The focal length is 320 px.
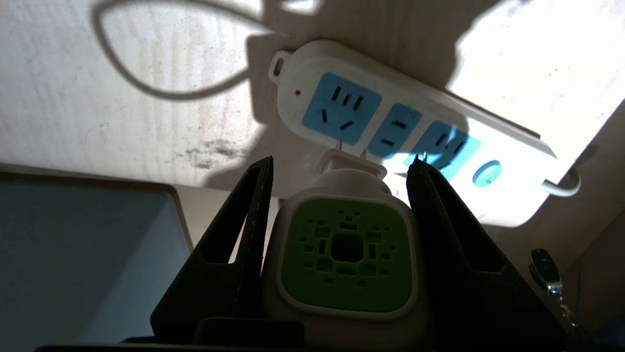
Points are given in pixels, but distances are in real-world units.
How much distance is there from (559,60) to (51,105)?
32.3cm

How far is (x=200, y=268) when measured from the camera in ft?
0.242

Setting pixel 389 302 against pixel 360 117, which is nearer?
pixel 389 302

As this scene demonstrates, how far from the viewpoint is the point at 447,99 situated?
183 mm

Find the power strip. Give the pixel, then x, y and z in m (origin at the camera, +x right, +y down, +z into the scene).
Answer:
(390, 127), at (0.043, -0.029, 0.179)

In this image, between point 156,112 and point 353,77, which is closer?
point 353,77

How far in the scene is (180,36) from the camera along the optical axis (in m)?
0.183

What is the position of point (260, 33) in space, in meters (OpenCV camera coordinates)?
(-0.030, -0.083, 0.180)

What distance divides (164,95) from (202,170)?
61 mm

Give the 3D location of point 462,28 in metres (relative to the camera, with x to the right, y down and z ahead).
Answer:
(0.081, -0.082, 0.171)

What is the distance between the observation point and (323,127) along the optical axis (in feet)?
0.599

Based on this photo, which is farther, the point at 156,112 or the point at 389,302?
the point at 156,112

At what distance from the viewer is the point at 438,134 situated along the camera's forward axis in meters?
0.180

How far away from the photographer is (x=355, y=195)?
9.9 cm

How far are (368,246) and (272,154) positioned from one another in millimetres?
155

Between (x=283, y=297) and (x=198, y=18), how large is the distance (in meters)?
0.166

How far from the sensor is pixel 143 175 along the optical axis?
0.247 metres

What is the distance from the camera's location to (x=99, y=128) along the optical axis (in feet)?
0.733
